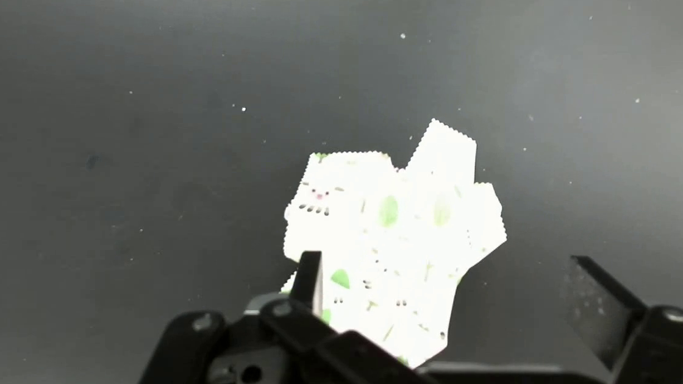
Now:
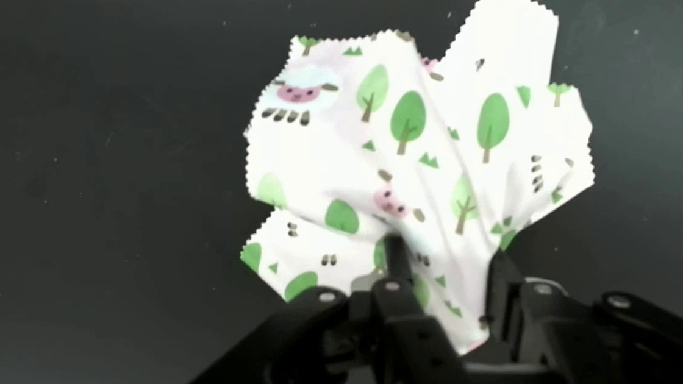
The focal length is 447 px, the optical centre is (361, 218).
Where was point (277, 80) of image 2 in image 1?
[303, 181]
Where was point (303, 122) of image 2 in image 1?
[326, 213]
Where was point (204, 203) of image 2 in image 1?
[247, 258]
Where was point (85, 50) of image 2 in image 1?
[167, 158]
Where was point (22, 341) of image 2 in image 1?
[106, 361]
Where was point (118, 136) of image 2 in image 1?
[187, 214]
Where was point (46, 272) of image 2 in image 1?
[128, 310]
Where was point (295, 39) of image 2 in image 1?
[313, 154]
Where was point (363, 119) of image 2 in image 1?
[361, 211]
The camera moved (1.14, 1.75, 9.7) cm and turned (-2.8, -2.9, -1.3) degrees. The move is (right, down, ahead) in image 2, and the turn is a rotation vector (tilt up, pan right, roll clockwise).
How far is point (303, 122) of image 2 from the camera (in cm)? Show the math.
Match in image 1: (326, 213)
Lens distortion: small
Corrected for the turn = (326, 213) rotated by (2.8, 2.9, 1.3) degrees = (349, 191)
Shift in y = 191 - 122 = 69 px
Pixels from centre = 191 - 218 = -27 px
Depth = (focal length * move down - pixels from centre * move ahead) / shift = (447 * 1.75 - (-27) * 9.7) / 69 = (782.25 - (-261.9)) / 69 = 1044.15 / 69 = 15.1 cm
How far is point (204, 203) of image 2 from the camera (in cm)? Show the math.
Match in image 1: (247, 258)
Lens distortion: small
Corrected for the turn = (247, 258) rotated by (2.8, 2.9, 1.3) degrees = (271, 233)
Shift in x = 271 - 204 = 67 px
Pixels from centre = 271 - 361 = -90 px
Depth = (focal length * move right - pixels from centre * move ahead) / shift = (447 * 1.14 - (-90) * 9.7) / 67 = (509.58 - (-873)) / 67 = 1382.58 / 67 = 20.6 cm
